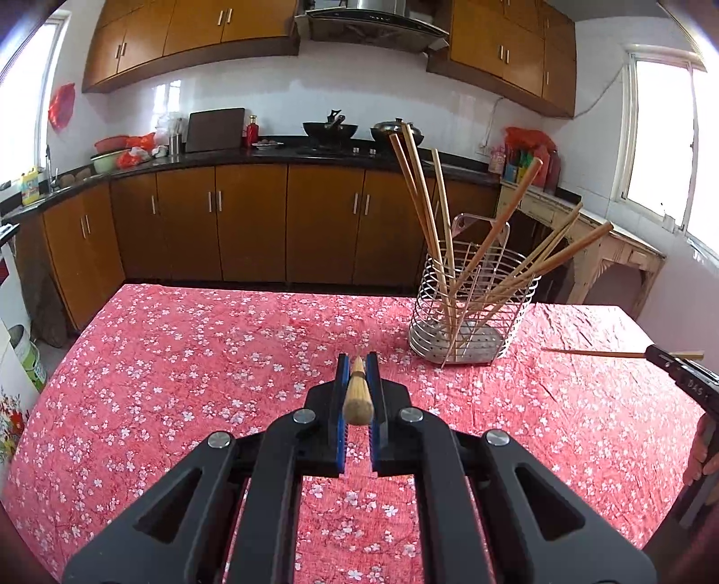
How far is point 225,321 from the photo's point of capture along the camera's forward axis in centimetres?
34.4

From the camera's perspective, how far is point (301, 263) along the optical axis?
151.2 centimetres

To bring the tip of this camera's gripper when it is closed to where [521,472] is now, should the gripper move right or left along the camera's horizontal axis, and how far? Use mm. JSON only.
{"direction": "right", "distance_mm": 43}

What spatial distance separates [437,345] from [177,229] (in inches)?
59.75

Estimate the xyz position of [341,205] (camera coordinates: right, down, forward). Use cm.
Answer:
(-8.6, -43.7, 136.3)

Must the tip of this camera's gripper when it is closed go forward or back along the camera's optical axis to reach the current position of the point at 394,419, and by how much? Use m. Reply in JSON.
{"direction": "back", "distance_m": 0.051}

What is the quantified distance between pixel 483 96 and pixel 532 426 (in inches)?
87.33

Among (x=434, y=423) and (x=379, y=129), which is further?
(x=379, y=129)

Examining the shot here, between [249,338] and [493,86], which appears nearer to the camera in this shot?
[249,338]

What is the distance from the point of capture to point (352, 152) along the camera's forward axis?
1.358 m

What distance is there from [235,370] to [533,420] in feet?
1.139

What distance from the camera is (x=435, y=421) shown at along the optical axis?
7.4 centimetres

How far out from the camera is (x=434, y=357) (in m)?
0.325

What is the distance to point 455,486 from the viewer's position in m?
0.050

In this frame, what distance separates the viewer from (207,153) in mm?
1331

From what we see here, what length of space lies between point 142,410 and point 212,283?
147.7 centimetres

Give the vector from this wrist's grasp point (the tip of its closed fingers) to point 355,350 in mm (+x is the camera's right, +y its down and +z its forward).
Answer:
(-4, 37, 203)

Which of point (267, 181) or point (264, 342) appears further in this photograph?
point (267, 181)

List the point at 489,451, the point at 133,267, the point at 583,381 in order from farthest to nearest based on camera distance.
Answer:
the point at 133,267
the point at 583,381
the point at 489,451

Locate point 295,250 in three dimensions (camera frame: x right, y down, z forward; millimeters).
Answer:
(-344, -225, 1462)

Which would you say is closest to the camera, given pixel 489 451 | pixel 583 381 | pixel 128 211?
pixel 489 451

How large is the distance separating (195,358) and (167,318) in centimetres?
10.0

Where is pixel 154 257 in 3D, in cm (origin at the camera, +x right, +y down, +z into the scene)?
(-123.9, -21.2, 134.5)

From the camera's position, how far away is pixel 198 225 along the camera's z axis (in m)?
1.297

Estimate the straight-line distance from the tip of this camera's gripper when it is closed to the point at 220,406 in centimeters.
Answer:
18.8

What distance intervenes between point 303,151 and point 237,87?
2.646 ft

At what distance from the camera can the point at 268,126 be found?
61.13 inches
